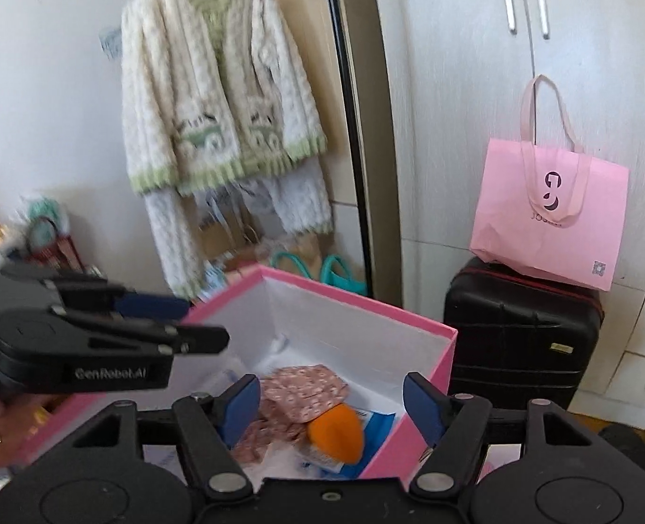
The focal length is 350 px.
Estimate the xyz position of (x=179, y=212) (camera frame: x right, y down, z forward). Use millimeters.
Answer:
(-384, -140, 889)

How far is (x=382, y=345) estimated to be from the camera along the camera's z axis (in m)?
0.283

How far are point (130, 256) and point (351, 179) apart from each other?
96.2cm

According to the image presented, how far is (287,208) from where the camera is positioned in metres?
1.168

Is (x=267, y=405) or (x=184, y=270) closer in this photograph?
(x=267, y=405)

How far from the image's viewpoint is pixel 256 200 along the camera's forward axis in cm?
135.6

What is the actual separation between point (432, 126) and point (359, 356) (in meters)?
0.660

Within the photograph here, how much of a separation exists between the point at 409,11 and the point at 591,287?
71.7 cm

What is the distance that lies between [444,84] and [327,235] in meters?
0.708

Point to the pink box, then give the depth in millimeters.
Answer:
(358,298), 282 millimeters

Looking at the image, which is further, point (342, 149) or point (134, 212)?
point (134, 212)

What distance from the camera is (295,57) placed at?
2.877 feet

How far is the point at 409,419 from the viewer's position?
185 millimetres

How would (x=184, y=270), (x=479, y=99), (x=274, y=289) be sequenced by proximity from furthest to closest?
(x=184, y=270), (x=479, y=99), (x=274, y=289)

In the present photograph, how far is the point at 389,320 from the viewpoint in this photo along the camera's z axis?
267 millimetres

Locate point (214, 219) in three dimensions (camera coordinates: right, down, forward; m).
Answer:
(-0.447, -0.184, 1.415)

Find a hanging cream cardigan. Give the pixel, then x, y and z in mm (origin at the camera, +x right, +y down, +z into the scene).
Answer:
(221,100), at (-254, -417, 805)

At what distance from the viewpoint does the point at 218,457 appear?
6.0cm

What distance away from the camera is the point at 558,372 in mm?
584
